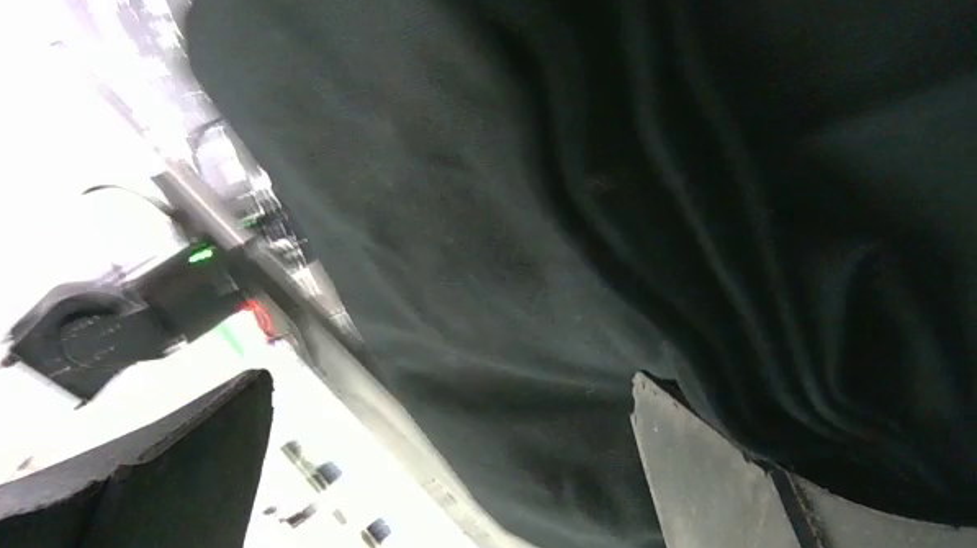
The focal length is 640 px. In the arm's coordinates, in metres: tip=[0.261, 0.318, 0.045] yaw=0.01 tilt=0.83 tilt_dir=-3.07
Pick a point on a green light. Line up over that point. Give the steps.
Green light: at (202, 254)
Where the gripper would land: (505, 335)
Error right in the picture ≈ -0.298 m
Error up in the picture ≈ -0.221 m (measured in the arm's xy plane; from this camera angle, the point appears above the landing spot)
Picture right, in the arm's axes = (cos(yaw), sin(yaw)) = (cos(0.01), sin(0.01)) = (1.000, 0.010)
Picture up, in the arm's axes = (-sin(yaw), cos(yaw)) = (-0.010, 1.000)
Move = error right × picture right + error up × picture up = -0.298 × (1.000, 0.010) + (-0.221) × (-0.010, 1.000) = (-0.296, -0.224) m
New position = tip + move = (0.261, 0.318) + (-0.296, -0.224) = (-0.035, 0.094) m
Distance to move = √((-0.296)² + (-0.224)²) = 0.371 m
Lined up before the move (within 0.02 m)? 0.371 ≥ 0.02, so no
